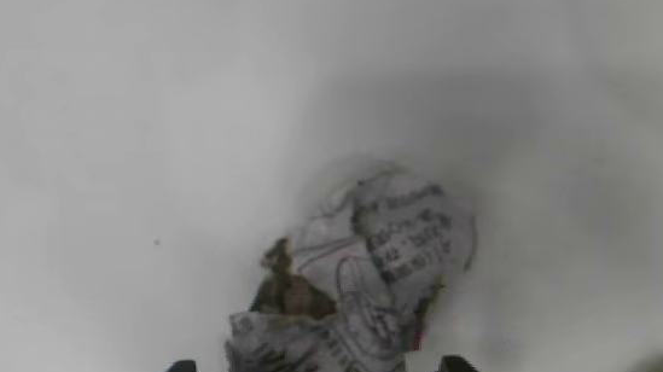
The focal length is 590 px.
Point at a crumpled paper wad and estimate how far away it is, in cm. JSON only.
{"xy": [342, 329], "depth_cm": 11.0}
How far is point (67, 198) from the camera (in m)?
0.12
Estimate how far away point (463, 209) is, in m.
0.12
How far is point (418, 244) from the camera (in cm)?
11.4
